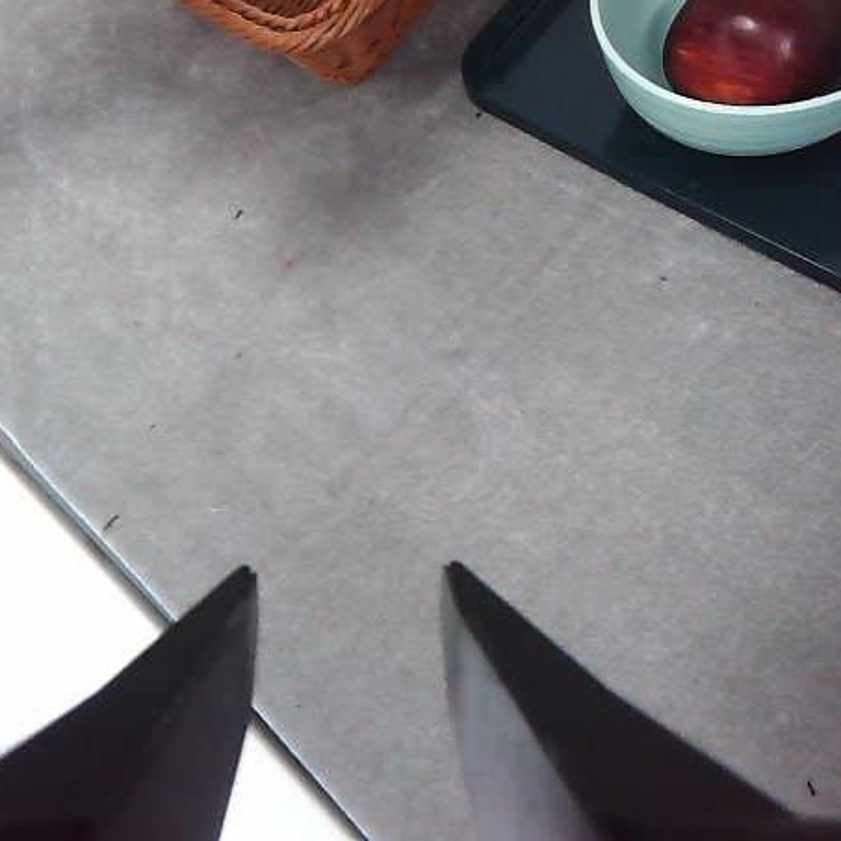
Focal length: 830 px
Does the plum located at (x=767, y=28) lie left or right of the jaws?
right
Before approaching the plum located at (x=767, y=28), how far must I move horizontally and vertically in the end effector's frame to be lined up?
14.5 centimetres right and 8.4 centimetres up
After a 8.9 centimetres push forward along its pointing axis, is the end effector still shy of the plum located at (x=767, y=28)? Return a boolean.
True
